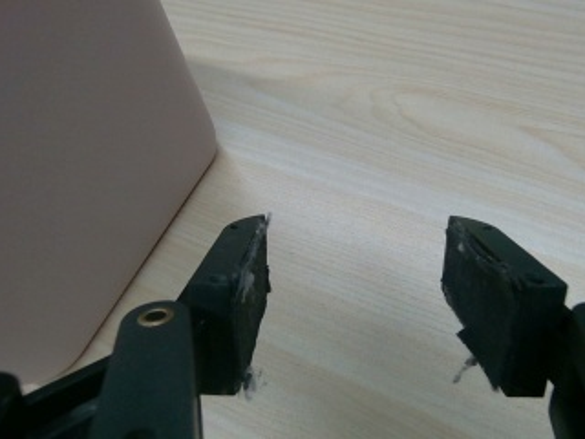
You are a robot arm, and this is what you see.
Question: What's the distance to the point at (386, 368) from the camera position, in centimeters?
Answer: approximately 15.3 centimeters

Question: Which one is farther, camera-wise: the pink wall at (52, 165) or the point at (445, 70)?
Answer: the point at (445, 70)

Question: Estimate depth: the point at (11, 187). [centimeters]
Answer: approximately 12.4 centimeters

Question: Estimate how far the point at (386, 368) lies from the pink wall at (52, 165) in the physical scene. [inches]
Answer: approximately 5.5 inches

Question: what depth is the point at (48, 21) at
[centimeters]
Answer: approximately 11.7 centimeters

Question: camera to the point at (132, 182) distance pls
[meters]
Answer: approximately 0.168 meters

